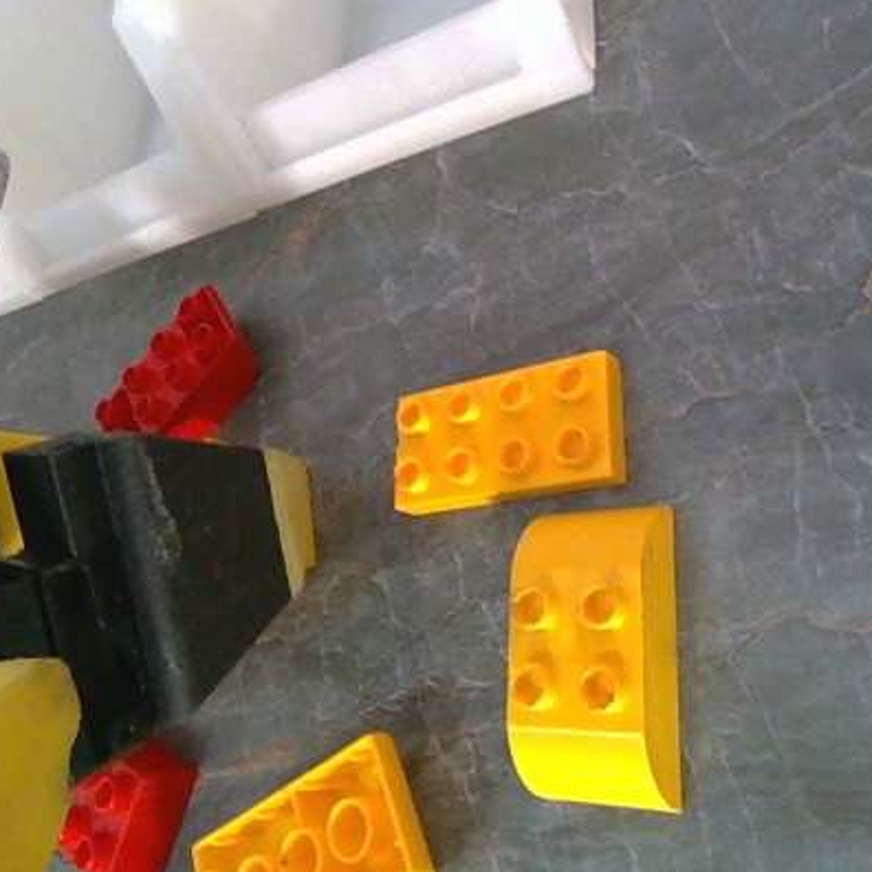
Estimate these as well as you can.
Prompt: To get the tool pointing straight at the yellow lego at (591, 714), which way do I go and by how much?
Response: 1.6 cm right / 6.3 cm down.

Prompt: Teleop check — nudging the hand 2.3 cm forward, would it still be short of the yellow lego at (591, 714)?
Response: Yes.

